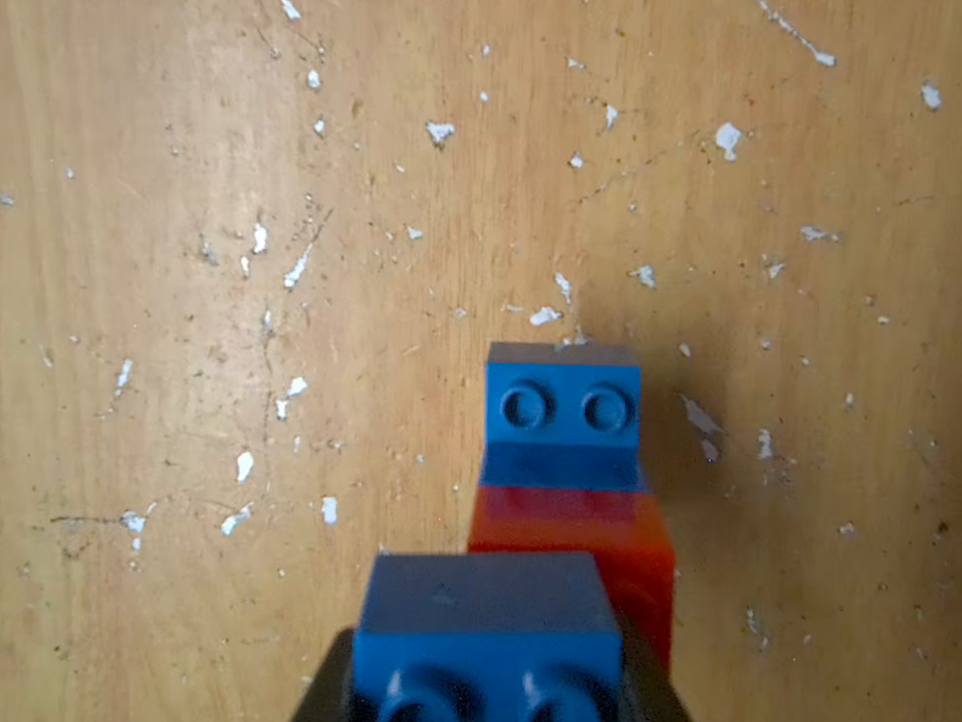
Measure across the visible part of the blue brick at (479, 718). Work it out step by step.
True span ≈ 2.7 cm
Opposite edges: (371, 718), (614, 718)
Span in the image = 614 − 371 = 243 px
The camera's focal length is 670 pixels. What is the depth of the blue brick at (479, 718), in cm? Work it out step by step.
Distance = focal length × true span ÷ span in the image = 670 × 2.7 ÷ 243 = 7.4 cm
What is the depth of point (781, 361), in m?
0.19
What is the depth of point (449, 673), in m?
0.08
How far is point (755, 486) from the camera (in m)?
0.19
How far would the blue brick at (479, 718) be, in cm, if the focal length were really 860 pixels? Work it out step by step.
Distance = focal length × true span ÷ span in the image = 860 × 2.7 ÷ 243 = 9.6 cm
